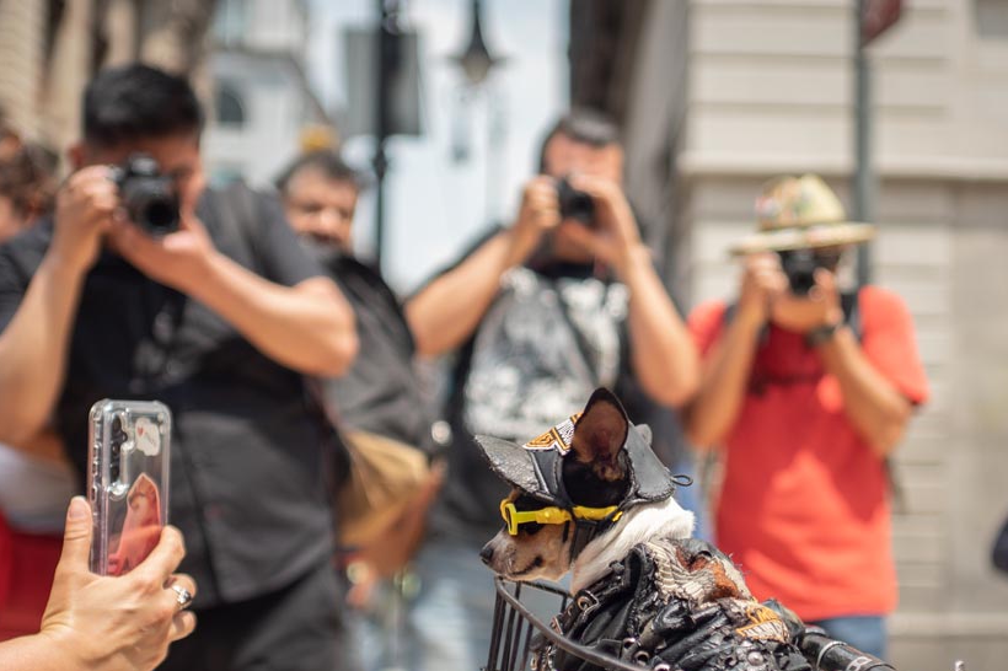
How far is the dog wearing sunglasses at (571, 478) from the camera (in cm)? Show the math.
Opposite edges: (480, 556), (682, 477)
Actual size ≈ 25.2 cm
Size in pixels = √((682 - 480)² + (556 - 477)²) = 217 px
Focal length ≈ 1340 px
Distance = focal length · actual size / size in pixels = 1340 · 25.2 / 217 = 155.6 cm
